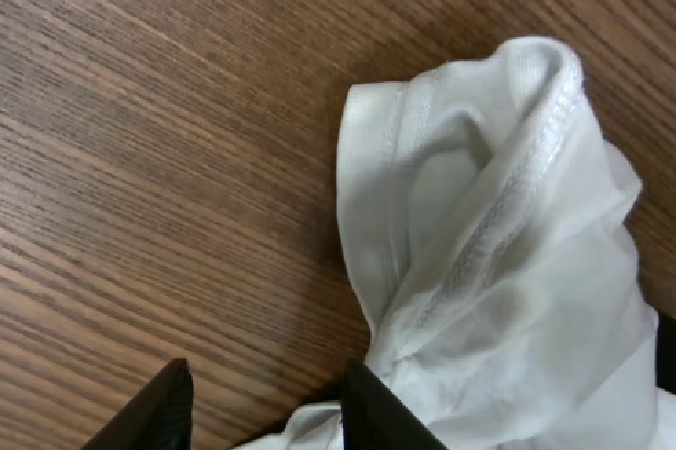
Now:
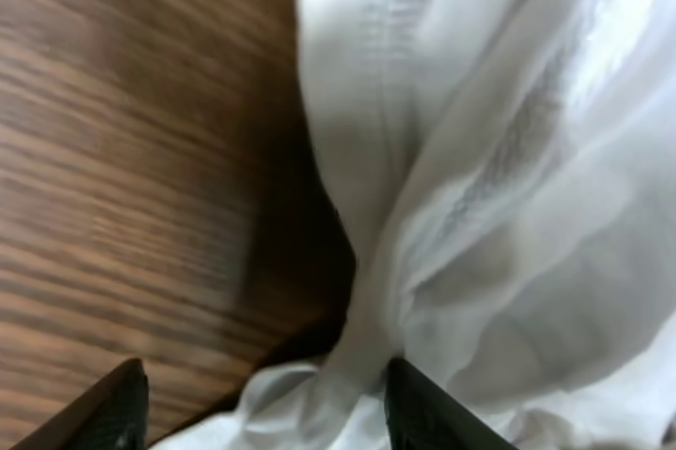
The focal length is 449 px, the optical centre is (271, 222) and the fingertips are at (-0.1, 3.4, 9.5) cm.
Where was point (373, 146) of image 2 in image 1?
[384, 259]
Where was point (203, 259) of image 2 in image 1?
[268, 320]
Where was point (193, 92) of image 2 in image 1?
[272, 221]
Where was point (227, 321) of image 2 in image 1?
[281, 364]
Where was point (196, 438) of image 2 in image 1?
out of view
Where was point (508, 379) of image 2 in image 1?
[478, 425]
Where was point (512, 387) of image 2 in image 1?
[481, 430]
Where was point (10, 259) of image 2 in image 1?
[152, 311]
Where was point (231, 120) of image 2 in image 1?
[294, 237]
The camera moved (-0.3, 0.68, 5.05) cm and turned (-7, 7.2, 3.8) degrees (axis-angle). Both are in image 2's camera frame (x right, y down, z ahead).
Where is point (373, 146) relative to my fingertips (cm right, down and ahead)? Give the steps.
In image 1: (384, 259)
Lens distortion: small
Corrected for the turn = (384, 259) rotated by (7, -7.2, -3.8) degrees = (326, 198)
Parallax in y = 198 - 146 = 52 px
Pixels from centre = 198 - 222 = -24 px
Depth = (focal length * move down - pixels from centre * move ahead) / parallax = (449 * 0.68 - (-24) * 5.05) / 52 = (305.32 - (-121.2)) / 52 = 426.52 / 52 = 8.2 cm
Right of the camera = (x - centre x) * depth / focal length = (373 - 271) * 8.2 / 449 = 1.9 cm
Down from the camera = (y - centre y) * depth / focal length = (146 - 222) * 8.2 / 449 = -1.4 cm
From the fingertips = (right, down, depth) - fingertips = (1.9, -1.4, 8.2) - (-0.1, 3.4, 9.5) = (2.0, -4.8, -1.3) cm
Between the fingers? no
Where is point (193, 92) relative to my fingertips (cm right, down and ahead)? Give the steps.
In image 1: (272, 221)
Lens distortion: small
Corrected for the turn = (272, 221) rotated by (7, -7.2, -3.8) degrees = (213, 167)
Parallax in y = 167 - 92 = 75 px
Pixels from centre = 167 - 222 = -55 px
Depth = (focal length * move down - pixels from centre * move ahead) / parallax = (449 * 0.68 - (-55) * 5.05) / 75 = (305.32 - (-277.75)) / 75 = 583.07 / 75 = 7.8 cm
Right of the camera = (x - centre x) * depth / focal length = (193 - 271) * 7.8 / 449 = -1.4 cm
Down from the camera = (y - centre y) * depth / focal length = (92 - 222) * 7.8 / 449 = -2.3 cm
From the fingertips = (right, down, depth) - fingertips = (-1.4, -2.3, 7.8) - (-0.1, 3.4, 9.5) = (-1.3, -5.7, -1.7) cm
Between the fingers? no
